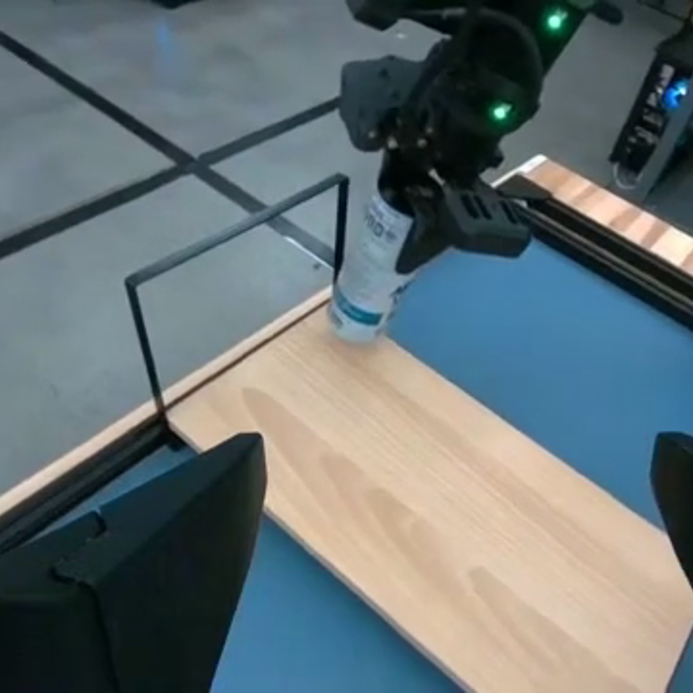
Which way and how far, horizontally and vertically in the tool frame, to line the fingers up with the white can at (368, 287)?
0.039 m left / 0.070 m down
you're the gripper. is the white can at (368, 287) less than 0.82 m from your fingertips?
yes
